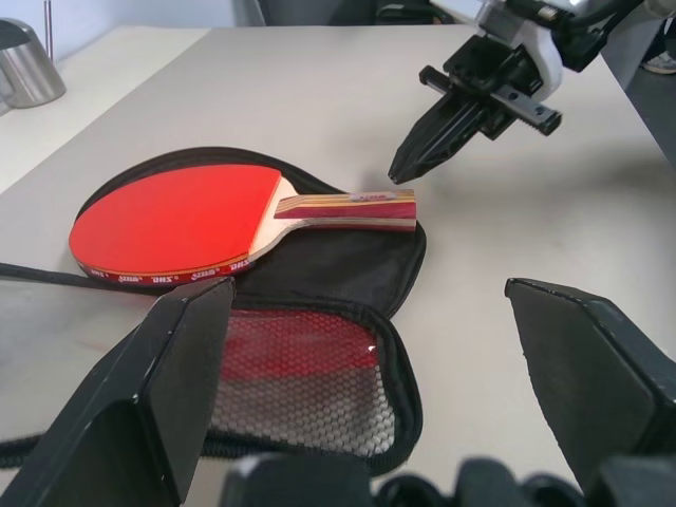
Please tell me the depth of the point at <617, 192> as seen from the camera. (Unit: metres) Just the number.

0.33

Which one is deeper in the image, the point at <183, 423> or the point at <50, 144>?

point at <50, 144>

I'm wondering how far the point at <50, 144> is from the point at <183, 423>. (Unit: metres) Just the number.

0.51

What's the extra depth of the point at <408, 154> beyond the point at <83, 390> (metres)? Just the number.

0.23

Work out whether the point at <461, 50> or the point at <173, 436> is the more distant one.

point at <461, 50>

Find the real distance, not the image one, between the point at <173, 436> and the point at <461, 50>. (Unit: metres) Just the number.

0.28

